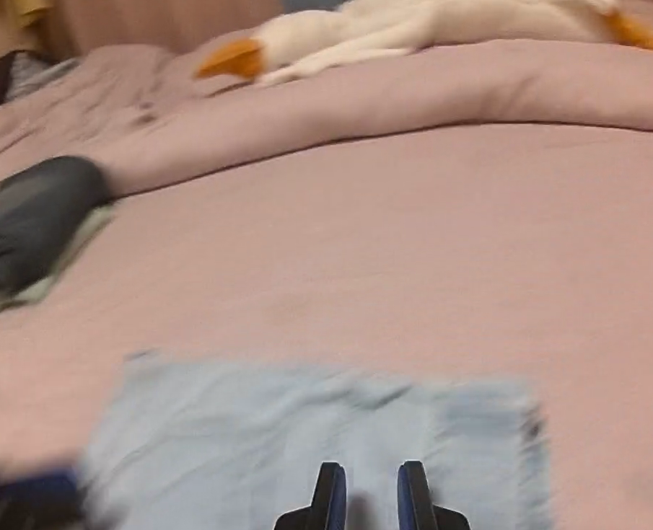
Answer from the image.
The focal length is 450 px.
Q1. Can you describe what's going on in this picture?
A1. Two dark gripper fingers are over a folded light blue cloth on a bed with pink bedding, with a dark grey rolled item to the left and a white and orange plush toy at the back.

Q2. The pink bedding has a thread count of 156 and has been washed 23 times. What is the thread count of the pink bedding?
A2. The pink bedding has a thread count of 156.

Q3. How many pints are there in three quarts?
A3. Six pints

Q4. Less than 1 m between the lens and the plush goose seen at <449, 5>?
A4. Yep

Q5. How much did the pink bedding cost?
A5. The photo doesn't show what the pink bedding cost.

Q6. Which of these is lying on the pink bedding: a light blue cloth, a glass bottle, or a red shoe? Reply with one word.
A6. Cloth

